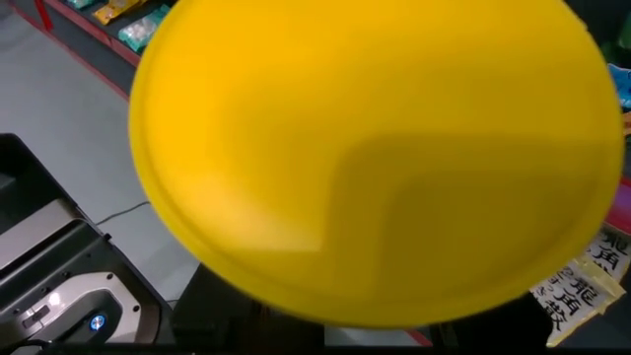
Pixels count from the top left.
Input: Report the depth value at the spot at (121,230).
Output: 4.3 feet.
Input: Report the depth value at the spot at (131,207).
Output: 4.5 feet.
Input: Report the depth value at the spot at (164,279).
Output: 4.0 feet.
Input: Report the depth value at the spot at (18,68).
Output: 6.0 feet.
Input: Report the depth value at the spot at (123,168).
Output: 4.8 feet.
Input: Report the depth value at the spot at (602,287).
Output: 1.9 feet.
